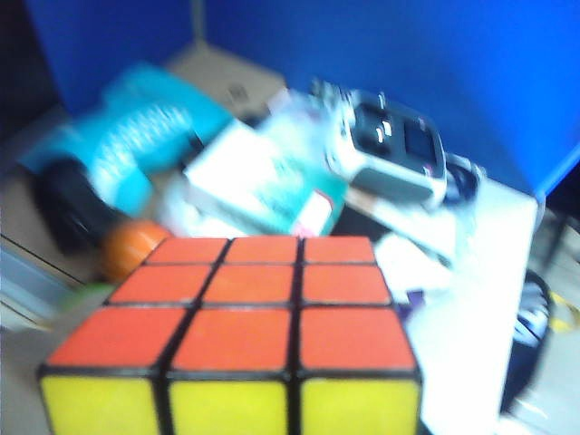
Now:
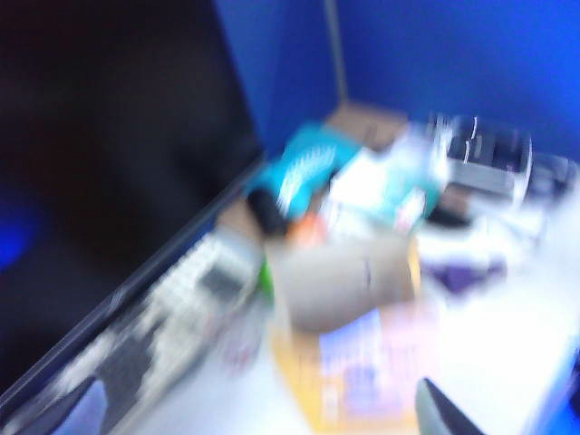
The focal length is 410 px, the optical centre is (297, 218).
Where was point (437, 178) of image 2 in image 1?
[337, 176]
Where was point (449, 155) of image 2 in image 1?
[353, 145]
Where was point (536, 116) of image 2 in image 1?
[448, 106]
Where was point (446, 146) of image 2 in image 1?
[348, 131]
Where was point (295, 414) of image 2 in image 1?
out of view
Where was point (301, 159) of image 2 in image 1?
[131, 123]
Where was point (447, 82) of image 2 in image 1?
[347, 43]
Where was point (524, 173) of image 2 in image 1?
[442, 180]
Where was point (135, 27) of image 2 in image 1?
out of view
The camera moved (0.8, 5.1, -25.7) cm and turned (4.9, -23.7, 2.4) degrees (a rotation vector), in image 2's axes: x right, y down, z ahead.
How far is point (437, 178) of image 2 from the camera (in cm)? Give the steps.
Match in image 1: (337, 176)
Lens distortion: small
Without the rotation = (337, 176) rotated by (-4.9, 23.7, -2.4) degrees = (525, 203)
Shift in x = 525 − 437 = 88 px
Pixels from centre = 525 − 297 = 228 px
Depth = (focal length × move right − pixels from centre × move ahead) / shift = (410 × 0.8 − 228 × (-25.7)) / 88 = (328 − (-5859.6)) / 88 = 6187.6 / 88 = 70.3 cm
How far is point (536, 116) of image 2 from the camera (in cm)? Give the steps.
Match in image 1: (448, 106)
Lens distortion: small
Without the rotation = (448, 106) rotated by (-4.9, 23.7, -2.4) degrees = (678, 104)
Shift in x = 678 − 536 = 142 px
Pixels from centre = 678 − 297 = 381 px
Depth = (focal length × move right − pixels from centre × move ahead) / shift = (410 × 0.8 − 381 × (-25.7)) / 142 = (328 − (-9791.7)) / 142 = 10119.7 / 142 = 71.3 cm
